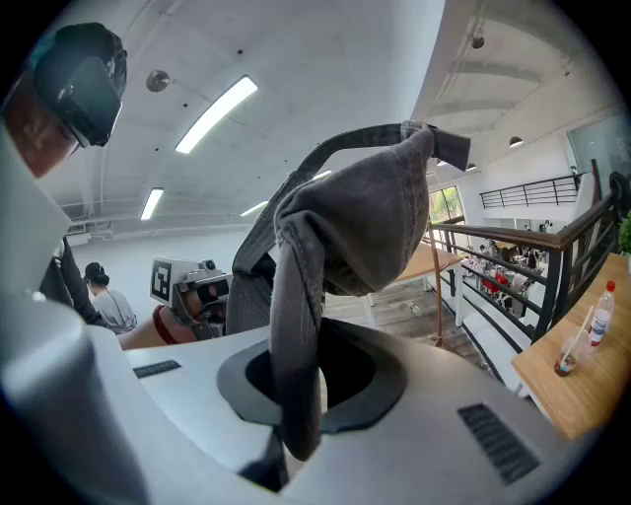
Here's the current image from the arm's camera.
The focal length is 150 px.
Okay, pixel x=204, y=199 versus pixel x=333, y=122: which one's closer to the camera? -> pixel x=333, y=122
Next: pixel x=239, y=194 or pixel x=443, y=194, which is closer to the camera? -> pixel x=239, y=194
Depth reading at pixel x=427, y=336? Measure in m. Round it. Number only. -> 1.1
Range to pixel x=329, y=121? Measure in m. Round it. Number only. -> 2.6
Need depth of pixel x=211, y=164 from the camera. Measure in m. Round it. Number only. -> 2.6
